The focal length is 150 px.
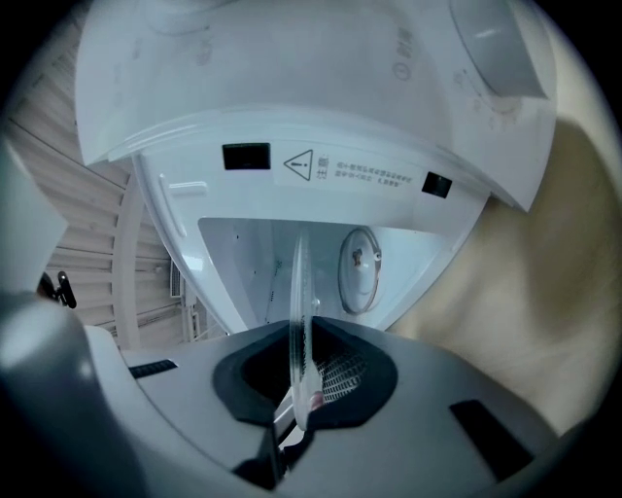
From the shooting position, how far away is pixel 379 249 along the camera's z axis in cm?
21.2

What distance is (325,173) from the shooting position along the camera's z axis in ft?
0.204

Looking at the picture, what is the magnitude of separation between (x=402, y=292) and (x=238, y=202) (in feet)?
0.585

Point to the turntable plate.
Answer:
[296,282]

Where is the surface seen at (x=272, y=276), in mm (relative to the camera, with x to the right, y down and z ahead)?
(-95, 82, 385)

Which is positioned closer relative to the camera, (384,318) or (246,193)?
(246,193)

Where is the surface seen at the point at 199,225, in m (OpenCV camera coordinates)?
(-0.065, -0.013, 0.077)

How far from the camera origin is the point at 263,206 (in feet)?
0.237

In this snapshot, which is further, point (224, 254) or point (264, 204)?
point (224, 254)

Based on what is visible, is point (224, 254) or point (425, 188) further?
point (224, 254)

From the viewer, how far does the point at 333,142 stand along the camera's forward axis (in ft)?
0.174

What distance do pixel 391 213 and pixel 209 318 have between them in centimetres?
356.9

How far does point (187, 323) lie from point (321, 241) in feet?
9.752

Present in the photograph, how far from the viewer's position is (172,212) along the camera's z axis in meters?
0.068

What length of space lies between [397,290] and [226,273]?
0.603ft

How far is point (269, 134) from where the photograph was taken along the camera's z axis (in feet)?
0.162

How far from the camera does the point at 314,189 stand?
6.7cm

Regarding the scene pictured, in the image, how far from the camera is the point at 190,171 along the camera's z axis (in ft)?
0.179
